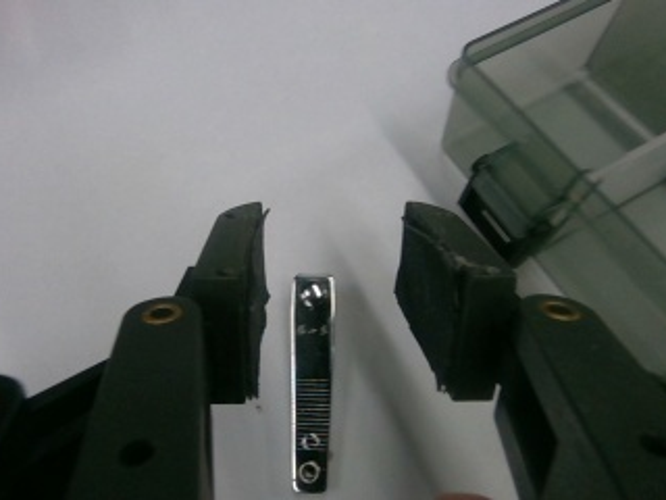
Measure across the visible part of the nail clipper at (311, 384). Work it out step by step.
Real span ≈ 1.0 cm
Edges: (292, 384), (329, 384)
Span in pixels = 329 - 292 = 37 px
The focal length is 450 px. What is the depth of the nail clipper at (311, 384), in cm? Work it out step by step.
Depth = focal length × real span / span in pixels = 450 × 1.0 / 37 = 12.2 cm
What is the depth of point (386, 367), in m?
0.129
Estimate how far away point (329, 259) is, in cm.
14.4
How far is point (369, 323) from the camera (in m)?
0.135
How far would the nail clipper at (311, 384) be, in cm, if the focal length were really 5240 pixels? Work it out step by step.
Depth = focal length × real span / span in pixels = 5240 × 1.0 / 37 = 141.6 cm
